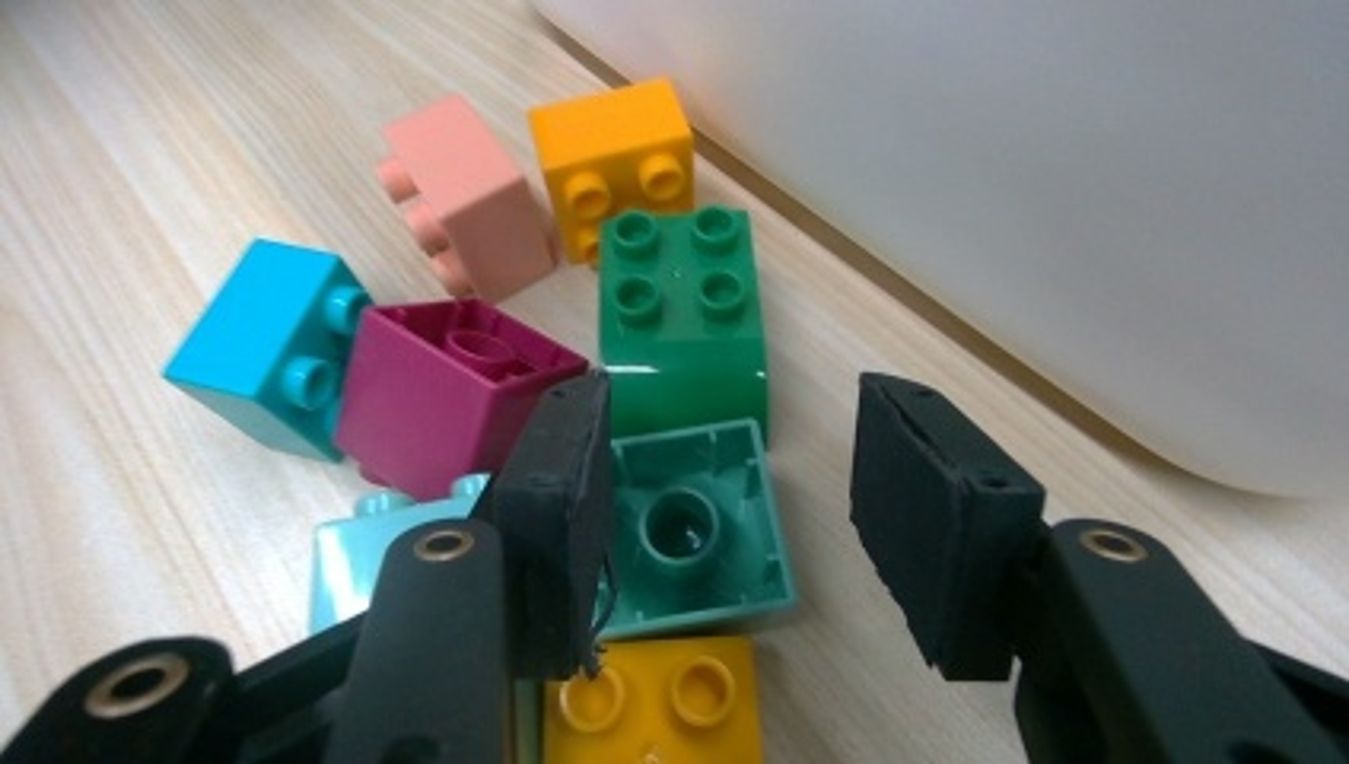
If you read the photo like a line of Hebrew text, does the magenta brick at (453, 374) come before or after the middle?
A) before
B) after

B

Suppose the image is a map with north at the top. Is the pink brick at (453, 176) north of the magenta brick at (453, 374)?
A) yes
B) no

A

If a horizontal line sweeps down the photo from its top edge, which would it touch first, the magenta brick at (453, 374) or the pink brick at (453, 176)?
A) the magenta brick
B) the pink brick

B

